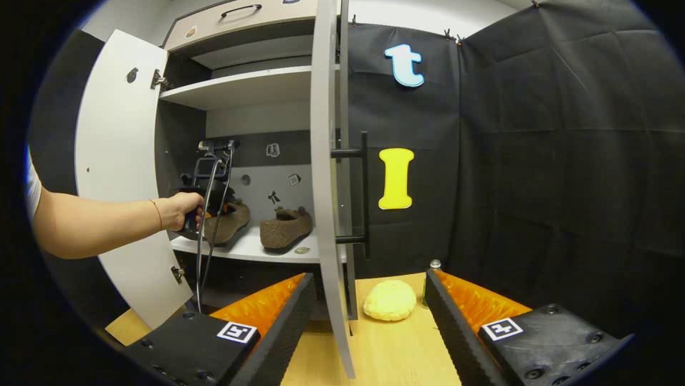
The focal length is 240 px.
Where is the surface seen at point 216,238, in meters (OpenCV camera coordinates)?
(-0.302, 0.128, 0.481)

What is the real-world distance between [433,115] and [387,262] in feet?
3.01

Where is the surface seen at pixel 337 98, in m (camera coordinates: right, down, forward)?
(-0.012, -0.206, 0.409)

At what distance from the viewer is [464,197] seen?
3.524ft

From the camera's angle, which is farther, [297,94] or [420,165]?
[420,165]

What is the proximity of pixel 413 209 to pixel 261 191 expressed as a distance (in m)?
0.75

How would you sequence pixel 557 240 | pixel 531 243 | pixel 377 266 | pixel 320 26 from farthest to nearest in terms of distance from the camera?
pixel 377 266 → pixel 531 243 → pixel 557 240 → pixel 320 26

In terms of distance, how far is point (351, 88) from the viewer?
974 millimetres

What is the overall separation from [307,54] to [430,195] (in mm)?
932

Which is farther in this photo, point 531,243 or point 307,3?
point 531,243

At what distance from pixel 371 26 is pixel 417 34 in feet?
0.88

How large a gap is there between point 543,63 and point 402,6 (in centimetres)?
94.8

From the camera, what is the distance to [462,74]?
959 mm

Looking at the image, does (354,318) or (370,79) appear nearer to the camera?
(354,318)

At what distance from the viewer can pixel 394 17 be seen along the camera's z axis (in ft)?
2.99

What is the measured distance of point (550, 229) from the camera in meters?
0.56

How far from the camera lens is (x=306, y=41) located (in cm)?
49.9

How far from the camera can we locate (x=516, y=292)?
0.69 m

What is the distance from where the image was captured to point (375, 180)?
1.08m

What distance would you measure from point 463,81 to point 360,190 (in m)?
0.87

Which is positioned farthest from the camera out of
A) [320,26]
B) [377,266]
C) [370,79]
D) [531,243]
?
[377,266]

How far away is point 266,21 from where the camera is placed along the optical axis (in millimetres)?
367

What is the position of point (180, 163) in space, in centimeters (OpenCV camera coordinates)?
(-50.8, -8.7, 57.7)
